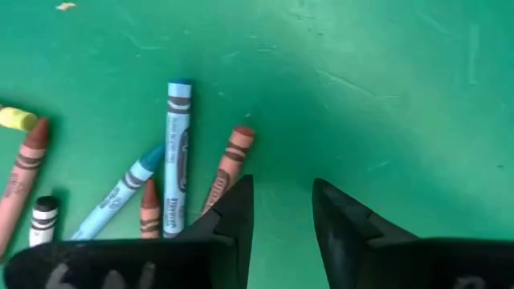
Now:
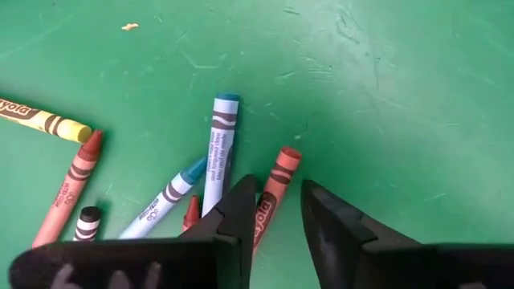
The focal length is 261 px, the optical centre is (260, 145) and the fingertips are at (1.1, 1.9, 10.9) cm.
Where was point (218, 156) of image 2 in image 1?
[169, 139]
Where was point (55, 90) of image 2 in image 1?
out of view
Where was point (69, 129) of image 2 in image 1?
[11, 117]
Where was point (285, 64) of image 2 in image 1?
[230, 43]
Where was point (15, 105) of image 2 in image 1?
out of view
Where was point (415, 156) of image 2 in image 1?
[359, 127]
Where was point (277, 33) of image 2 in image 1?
[221, 10]
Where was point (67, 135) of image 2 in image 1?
[8, 122]
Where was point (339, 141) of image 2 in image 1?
[287, 118]
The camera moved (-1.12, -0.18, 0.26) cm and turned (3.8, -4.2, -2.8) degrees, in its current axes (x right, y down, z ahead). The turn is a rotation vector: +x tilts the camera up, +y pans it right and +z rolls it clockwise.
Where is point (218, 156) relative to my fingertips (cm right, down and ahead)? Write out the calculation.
In image 1: (169, 139)
Lens distortion: small
Without the rotation = (169, 139) rotated by (-3.8, 4.2, 2.8) degrees = (190, 152)
Disparity in x = 190 - 218 = -28 px
Pixels from centre = 190 - 260 = -70 px
Depth = (focal length · move right - pixels from centre · move ahead) / disparity = (261 · (-1.12) - (-70) · 0.26) / (-28) = (-292.32 - (-18.2)) / (-28) = -274.12 / (-28) = 9.8 cm
Right of the camera = (x - centre x) · depth / focal length = (218 - 260) · 9.8 / 261 = -1.6 cm
Down from the camera = (y - centre y) · depth / focal length = (156 - 145) · 9.8 / 261 = 0.4 cm
From the fingertips = (right, down, depth) - fingertips = (-1.6, 0.4, 9.8) - (1.1, 1.9, 10.9) = (-2.7, -1.5, -1.1) cm
Between the fingers? maybe
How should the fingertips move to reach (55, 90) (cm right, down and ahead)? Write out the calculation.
In image 1: out of view, so can't triangulate
Depth by eye ≈ 11.3 cm
Right of the camera = (x - centre x) · depth / focal length = (55 - 260) · 11.3 / 261 = -8.9 cm
Down from the camera = (y - centre y) · depth / focal length = (90 - 145) · 11.3 / 261 = -2.4 cm
From the fingertips = (right, down, depth) - fingertips = (-8.9, -2.4, 11.3) - (1.1, 1.9, 10.9) = (-10.0, -4.3, 0.4) cm
Between the fingers? no
